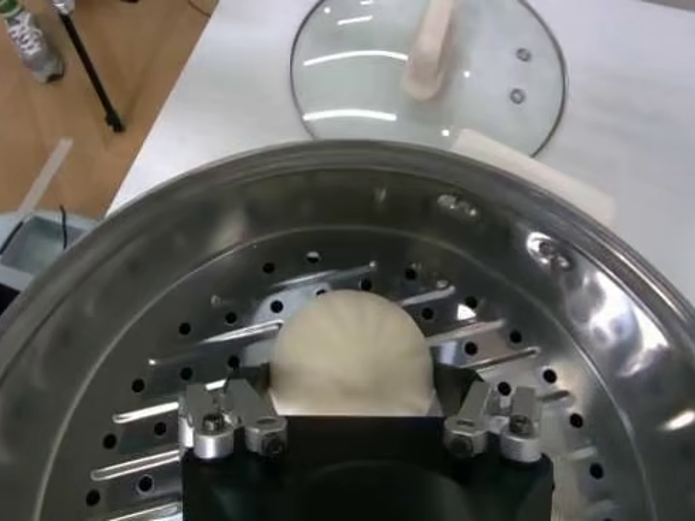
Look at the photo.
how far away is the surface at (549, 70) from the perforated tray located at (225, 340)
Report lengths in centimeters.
Somewhere around 43.6 cm.

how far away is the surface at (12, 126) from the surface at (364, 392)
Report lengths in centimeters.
Somewhere around 157.5 cm.

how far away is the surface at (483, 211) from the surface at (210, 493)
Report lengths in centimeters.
Somewhere around 16.0 cm.

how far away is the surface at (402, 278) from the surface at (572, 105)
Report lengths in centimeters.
Somewhere around 34.3 cm.

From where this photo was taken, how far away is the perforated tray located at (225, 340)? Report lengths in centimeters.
The perforated tray located at (225, 340) sits about 23.9 cm away.

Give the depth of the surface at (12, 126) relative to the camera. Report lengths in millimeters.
About 1335 mm.

